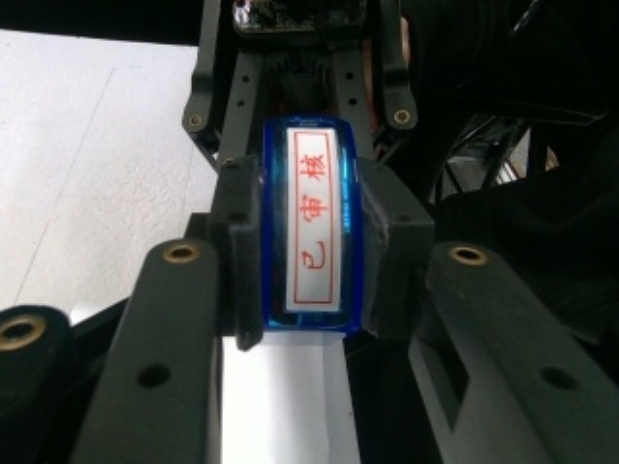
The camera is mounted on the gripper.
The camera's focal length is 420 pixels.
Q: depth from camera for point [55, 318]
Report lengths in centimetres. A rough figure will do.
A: Maybe 6 centimetres.
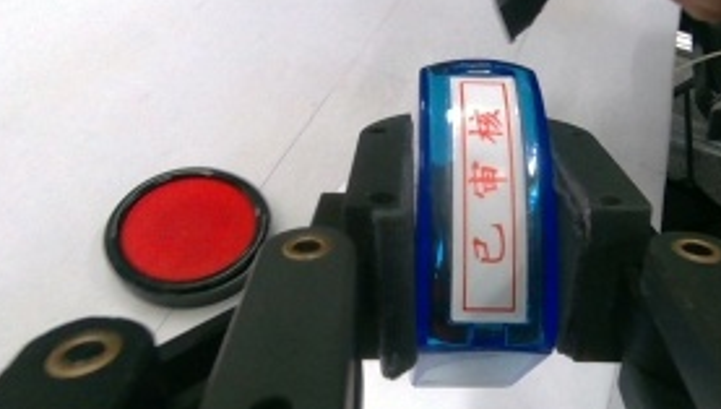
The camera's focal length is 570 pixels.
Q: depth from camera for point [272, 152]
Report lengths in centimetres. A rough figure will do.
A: Maybe 30 centimetres.
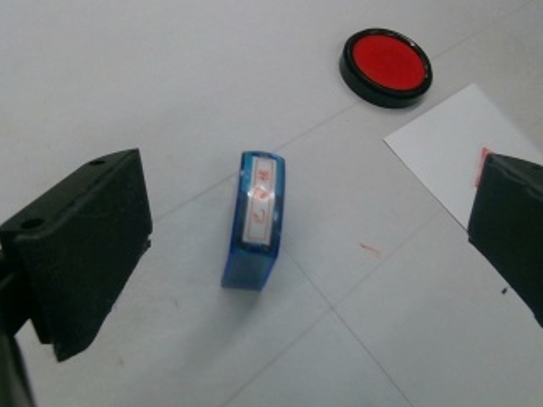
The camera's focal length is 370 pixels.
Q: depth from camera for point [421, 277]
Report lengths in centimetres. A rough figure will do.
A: Maybe 20 centimetres.
